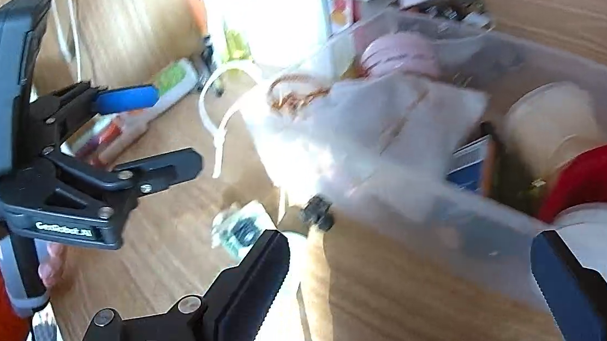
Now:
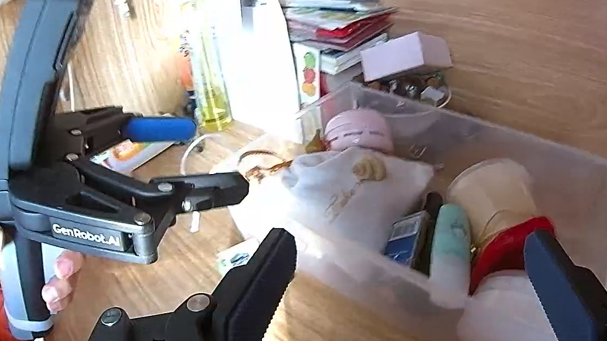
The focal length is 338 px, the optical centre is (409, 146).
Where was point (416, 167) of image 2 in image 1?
[467, 94]
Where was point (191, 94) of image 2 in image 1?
[208, 39]
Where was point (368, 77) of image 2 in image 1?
[404, 4]
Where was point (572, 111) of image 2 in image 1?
out of view
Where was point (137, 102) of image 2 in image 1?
[149, 52]
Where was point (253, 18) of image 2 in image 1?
out of view
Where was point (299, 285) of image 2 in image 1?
[339, 230]
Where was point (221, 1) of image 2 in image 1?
out of view
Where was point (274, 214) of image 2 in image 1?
[312, 147]
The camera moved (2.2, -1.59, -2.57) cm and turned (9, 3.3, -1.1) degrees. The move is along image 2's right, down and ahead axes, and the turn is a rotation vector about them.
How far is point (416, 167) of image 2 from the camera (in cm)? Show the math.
In image 1: (467, 94)
Lens distortion: small
With the camera's turn undone = (467, 94) rotated by (-9, -3.3, 1.1) degrees = (447, 149)
Parallax in x = 447 − 416 = 31 px
Pixels from centre = 447 − 409 = 38 px
Depth = (focal length × move right − pixels from centre × move ahead) / parallax = (338 × 2.2 − 38 × (-2.57)) / 31 = (743.6 − (-97.66)) / 31 = 841.26 / 31 = 27.1 cm
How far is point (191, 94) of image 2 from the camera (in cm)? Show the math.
In image 1: (208, 39)
Lens distortion: too large to triangulate
Depth ≈ 41.9 cm
